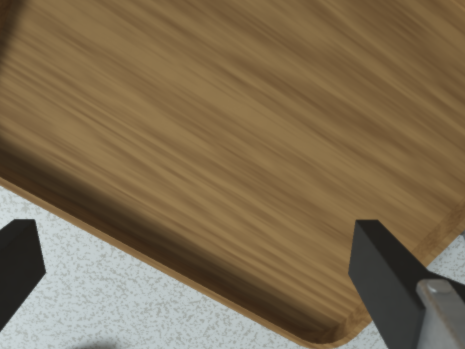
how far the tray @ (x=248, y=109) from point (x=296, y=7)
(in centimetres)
6.3 centimetres
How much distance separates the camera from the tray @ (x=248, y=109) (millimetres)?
233 millimetres
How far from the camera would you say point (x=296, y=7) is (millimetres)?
213 millimetres
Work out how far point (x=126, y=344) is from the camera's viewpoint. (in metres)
0.303 metres
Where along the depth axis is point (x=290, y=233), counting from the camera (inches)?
10.4 inches
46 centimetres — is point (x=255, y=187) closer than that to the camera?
Yes
